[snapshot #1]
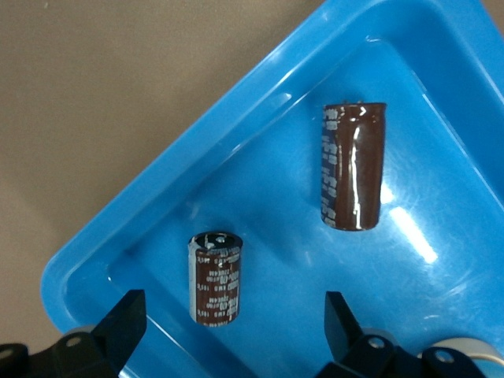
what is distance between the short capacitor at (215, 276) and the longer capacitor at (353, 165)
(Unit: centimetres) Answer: 8.8
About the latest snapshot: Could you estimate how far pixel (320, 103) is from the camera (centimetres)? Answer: 16.1
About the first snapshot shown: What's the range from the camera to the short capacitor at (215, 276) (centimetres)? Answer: 15.8
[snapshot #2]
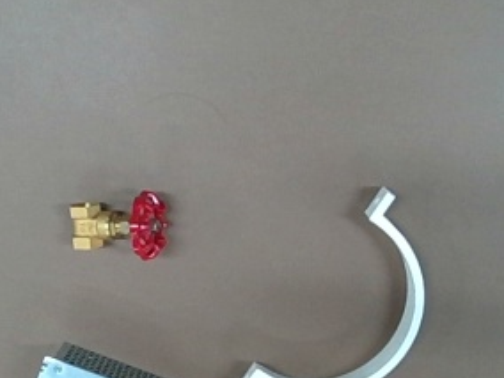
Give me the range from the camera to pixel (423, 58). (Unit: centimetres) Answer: 53.7
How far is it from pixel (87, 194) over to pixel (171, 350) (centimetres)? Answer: 14.5
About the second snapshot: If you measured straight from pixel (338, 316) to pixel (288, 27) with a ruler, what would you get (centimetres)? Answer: 23.1
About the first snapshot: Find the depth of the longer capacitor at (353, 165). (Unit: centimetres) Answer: 13.9
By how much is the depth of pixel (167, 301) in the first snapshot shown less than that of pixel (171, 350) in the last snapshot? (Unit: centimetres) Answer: 36.2
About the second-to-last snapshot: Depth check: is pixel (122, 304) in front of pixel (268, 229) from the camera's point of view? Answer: yes
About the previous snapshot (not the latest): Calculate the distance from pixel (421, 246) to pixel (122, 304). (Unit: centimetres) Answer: 16.5
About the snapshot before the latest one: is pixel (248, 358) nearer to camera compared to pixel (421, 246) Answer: no
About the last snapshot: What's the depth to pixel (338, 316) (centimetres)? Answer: 56.1
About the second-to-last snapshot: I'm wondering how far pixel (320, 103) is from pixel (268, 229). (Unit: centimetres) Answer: 7.7
